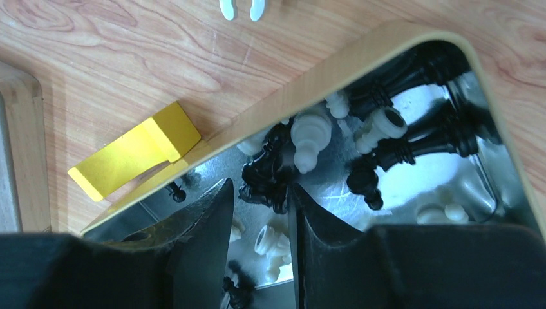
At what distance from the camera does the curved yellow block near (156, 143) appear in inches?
5.9 inches

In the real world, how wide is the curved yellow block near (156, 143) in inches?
0.9 inches

